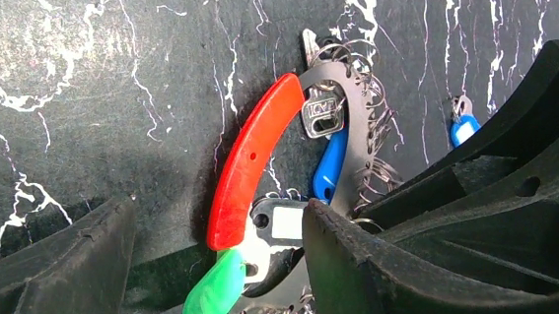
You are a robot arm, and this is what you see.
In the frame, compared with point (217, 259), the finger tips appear higher.
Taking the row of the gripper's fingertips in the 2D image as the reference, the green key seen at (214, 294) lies below it.
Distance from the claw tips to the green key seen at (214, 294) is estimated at 3.5 centimetres.
